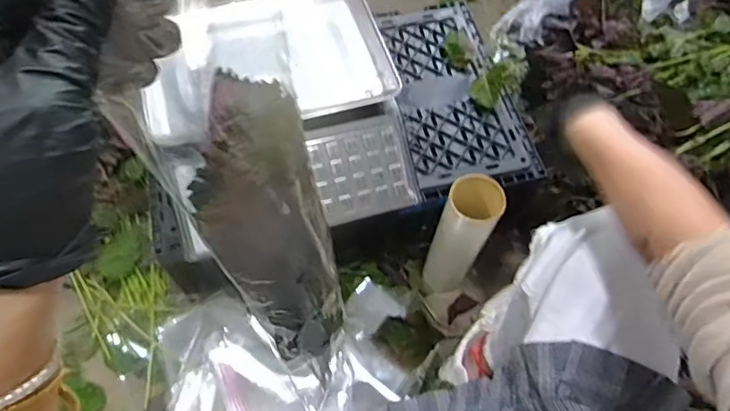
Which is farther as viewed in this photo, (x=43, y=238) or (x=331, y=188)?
(x=331, y=188)

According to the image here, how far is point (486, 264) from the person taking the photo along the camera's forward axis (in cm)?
101.2

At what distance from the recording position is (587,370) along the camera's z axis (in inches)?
19.92

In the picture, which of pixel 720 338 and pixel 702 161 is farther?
pixel 702 161

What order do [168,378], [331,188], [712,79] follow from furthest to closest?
1. [712,79]
2. [168,378]
3. [331,188]

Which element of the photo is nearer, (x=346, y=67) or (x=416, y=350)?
(x=346, y=67)

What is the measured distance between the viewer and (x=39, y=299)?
17.0cm

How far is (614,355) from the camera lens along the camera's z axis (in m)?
0.498

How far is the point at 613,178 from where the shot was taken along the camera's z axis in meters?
0.482

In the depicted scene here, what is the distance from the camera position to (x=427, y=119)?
877mm

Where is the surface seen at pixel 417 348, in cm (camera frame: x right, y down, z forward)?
(8.6, 23.6, 87.6)

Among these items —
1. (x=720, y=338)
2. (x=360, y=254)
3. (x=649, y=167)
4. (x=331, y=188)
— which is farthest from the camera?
(x=360, y=254)

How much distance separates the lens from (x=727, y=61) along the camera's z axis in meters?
1.072

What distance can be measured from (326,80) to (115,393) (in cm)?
59.8

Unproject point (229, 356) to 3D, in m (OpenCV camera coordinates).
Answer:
(-0.211, 0.235, 0.830)

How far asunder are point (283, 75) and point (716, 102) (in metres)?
0.731

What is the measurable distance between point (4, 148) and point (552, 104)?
3.304 ft

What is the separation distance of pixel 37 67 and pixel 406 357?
0.784m

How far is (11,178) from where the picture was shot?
15.0 cm

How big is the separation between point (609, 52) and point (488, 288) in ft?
1.657

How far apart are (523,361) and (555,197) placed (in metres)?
0.473

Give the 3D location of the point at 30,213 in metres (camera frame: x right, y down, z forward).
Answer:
(-0.097, 0.002, 0.155)

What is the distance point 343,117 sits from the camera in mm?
737
